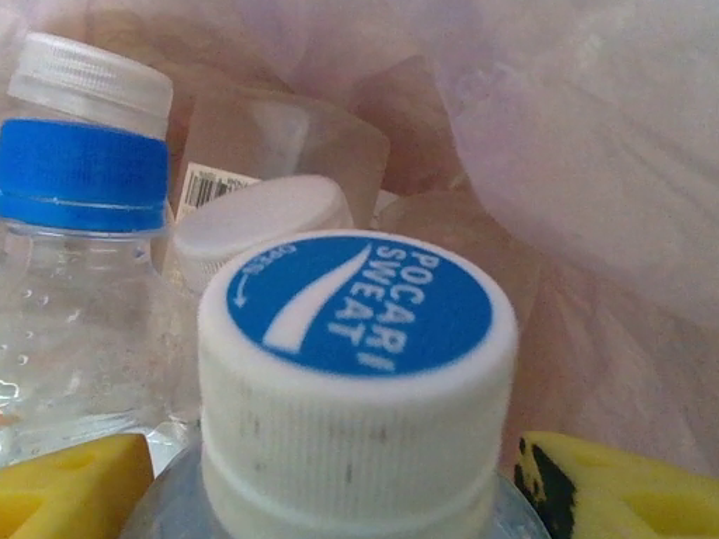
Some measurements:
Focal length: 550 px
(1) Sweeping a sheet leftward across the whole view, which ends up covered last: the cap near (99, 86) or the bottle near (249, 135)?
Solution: The cap
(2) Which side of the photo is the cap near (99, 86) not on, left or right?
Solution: Right
